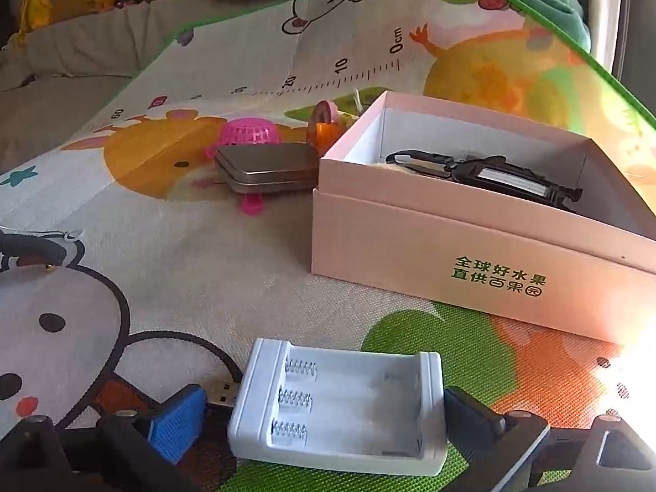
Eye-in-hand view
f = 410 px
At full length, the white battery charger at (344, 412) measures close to 6 centimetres.
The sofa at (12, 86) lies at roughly 138 centimetres from the camera.
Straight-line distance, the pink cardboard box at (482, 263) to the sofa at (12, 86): 218 centimetres.
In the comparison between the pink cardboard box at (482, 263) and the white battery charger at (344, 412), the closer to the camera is the white battery charger.
